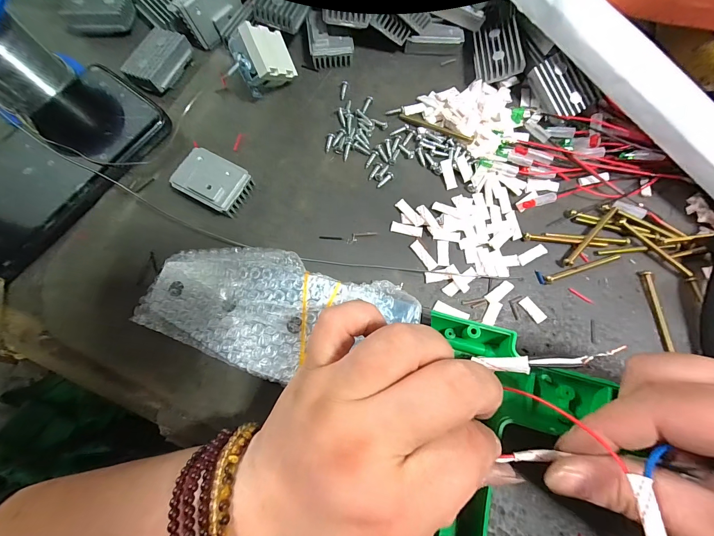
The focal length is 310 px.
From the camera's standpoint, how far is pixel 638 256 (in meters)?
0.213

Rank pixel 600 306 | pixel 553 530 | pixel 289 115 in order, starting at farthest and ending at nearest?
pixel 289 115, pixel 600 306, pixel 553 530

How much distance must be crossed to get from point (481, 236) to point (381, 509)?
0.167m

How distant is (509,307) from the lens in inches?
7.91

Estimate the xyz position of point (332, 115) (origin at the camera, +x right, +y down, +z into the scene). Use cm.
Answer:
(-1.8, -11.5, 23.3)

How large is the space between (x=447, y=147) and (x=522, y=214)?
0.234 feet

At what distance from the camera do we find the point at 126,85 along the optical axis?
8.94 inches

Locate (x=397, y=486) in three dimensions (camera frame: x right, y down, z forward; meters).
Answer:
(0.013, 0.069, 0.098)

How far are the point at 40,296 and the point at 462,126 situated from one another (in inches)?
11.89

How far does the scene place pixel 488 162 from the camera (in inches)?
8.71

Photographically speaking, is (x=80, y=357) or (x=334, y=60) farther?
(x=334, y=60)

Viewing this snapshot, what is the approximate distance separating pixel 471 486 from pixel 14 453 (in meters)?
0.860

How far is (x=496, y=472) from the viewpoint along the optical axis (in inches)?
5.14

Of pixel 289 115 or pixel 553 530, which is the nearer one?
pixel 553 530

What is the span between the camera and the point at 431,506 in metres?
0.100

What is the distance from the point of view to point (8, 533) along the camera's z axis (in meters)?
0.146

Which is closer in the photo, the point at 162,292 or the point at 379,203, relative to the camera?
the point at 162,292

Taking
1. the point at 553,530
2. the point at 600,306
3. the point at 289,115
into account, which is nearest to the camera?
the point at 553,530

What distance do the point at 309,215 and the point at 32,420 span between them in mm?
795

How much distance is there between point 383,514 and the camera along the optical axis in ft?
0.314

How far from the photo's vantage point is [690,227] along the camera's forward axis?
21.9 cm

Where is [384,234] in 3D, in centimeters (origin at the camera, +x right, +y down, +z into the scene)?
(1.9, -2.3, 21.0)

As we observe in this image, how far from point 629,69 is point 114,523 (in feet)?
1.228
